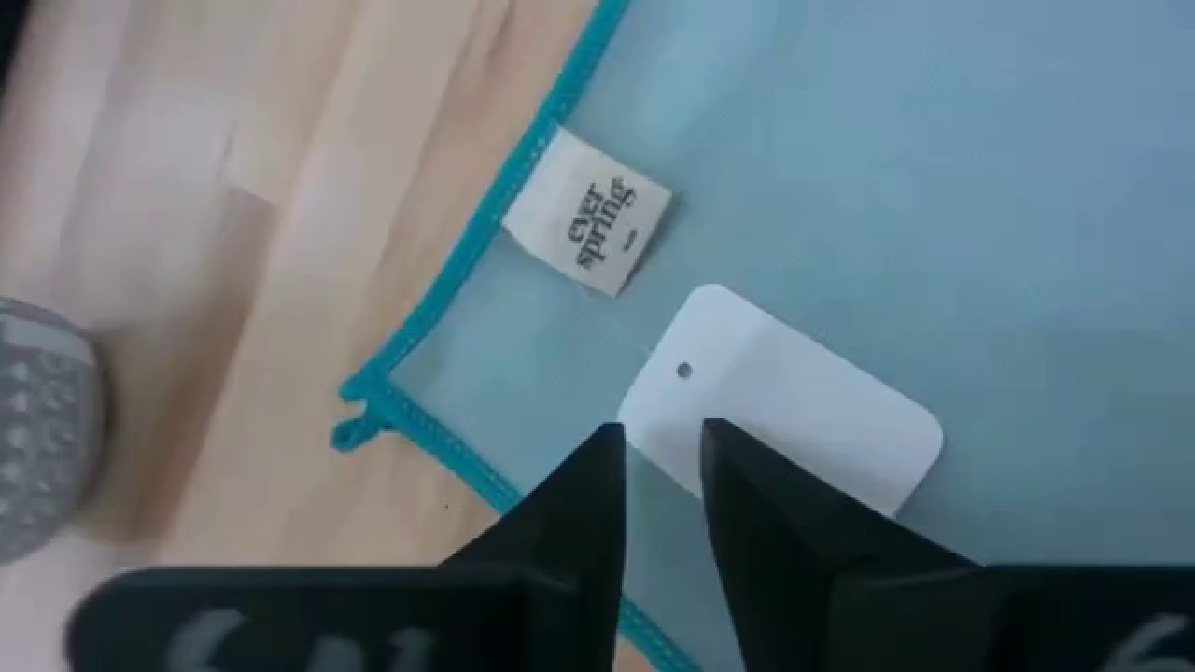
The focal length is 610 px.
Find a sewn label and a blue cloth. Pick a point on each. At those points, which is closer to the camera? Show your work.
Sewn label: pixel (587, 208), depth ≈ 12.9 cm
Blue cloth: pixel (923, 152), depth ≈ 10.0 cm
Comparison: 10.0 < 12.9
Answer: blue cloth
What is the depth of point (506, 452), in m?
0.13
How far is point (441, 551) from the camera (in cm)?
13.8
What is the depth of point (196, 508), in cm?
18.2
